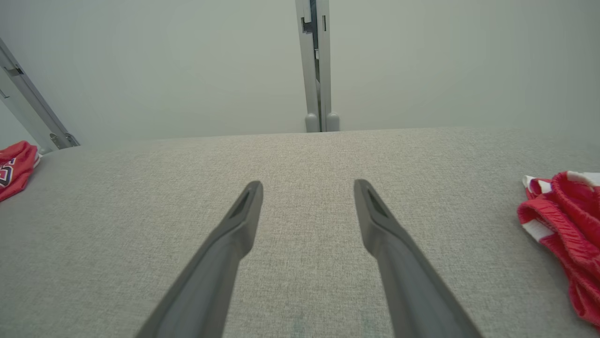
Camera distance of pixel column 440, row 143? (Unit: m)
~0.330m
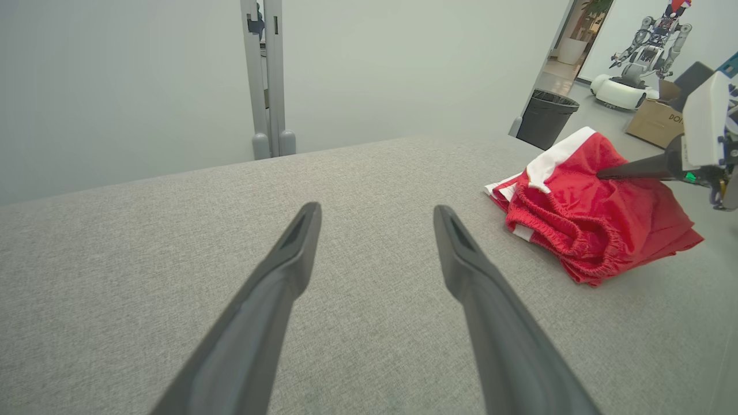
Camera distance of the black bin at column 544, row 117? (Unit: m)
~1.161m
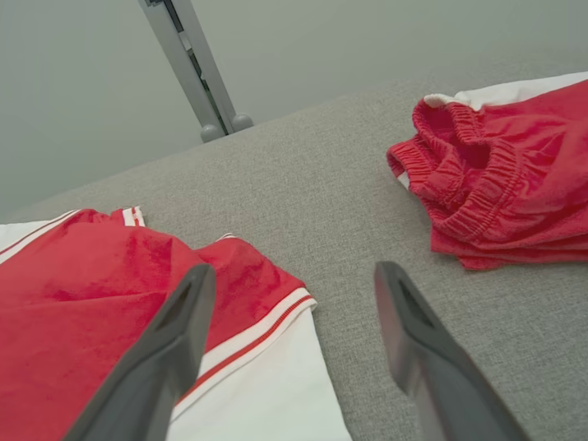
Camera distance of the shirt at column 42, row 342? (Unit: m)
~0.243m
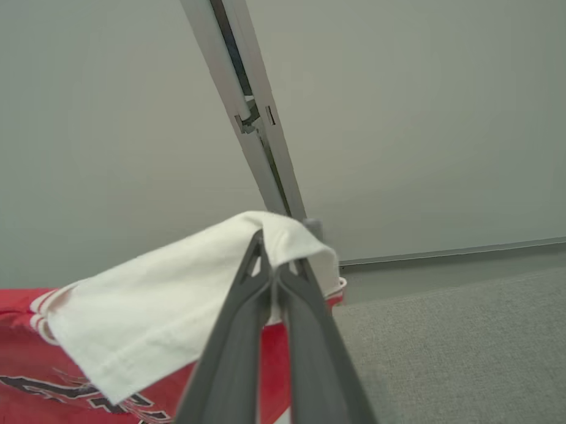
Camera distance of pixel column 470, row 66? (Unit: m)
~0.475m
